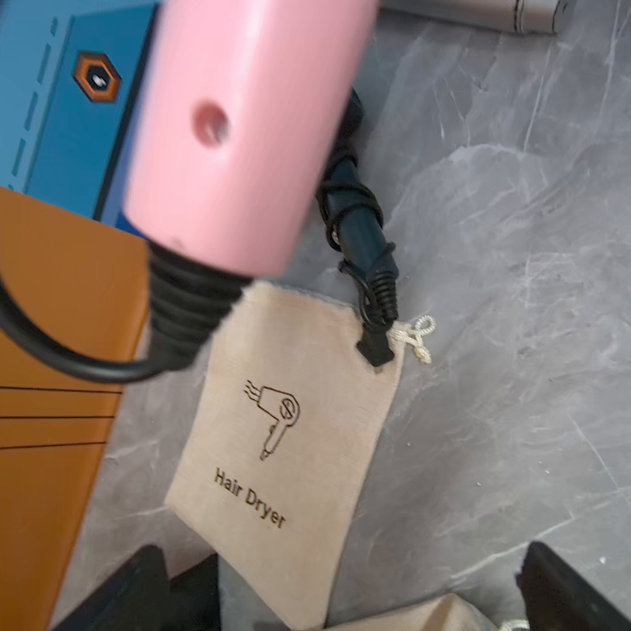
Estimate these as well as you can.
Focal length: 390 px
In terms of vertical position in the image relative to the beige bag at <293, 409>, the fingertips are further down.
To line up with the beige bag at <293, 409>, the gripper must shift left.
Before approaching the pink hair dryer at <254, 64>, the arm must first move 1.4 cm to the left and 9.6 cm up.
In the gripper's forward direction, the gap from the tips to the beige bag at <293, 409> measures 21.8 cm.
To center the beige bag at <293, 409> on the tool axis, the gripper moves 4.5 cm to the left and 11.4 cm down.
